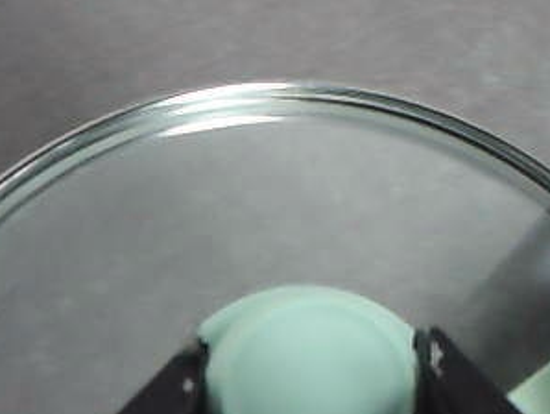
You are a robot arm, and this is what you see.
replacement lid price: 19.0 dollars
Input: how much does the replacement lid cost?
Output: the replacement lid costs 19.0 dollars.
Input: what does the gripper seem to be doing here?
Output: it seems to be gripping a lid by its knob.
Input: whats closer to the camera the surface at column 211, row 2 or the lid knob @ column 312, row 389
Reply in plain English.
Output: The nearer to the camera, of the surface at column 211, row 2 and the lid knob @ column 312, row 389, is the lid knob @ column 312, row 389.
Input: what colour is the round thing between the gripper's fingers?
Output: pale mint green
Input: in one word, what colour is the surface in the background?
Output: grey
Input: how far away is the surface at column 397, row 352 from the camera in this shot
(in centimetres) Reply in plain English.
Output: The distance from the camera to the surface at column 397, row 352 is 11.0 cm.
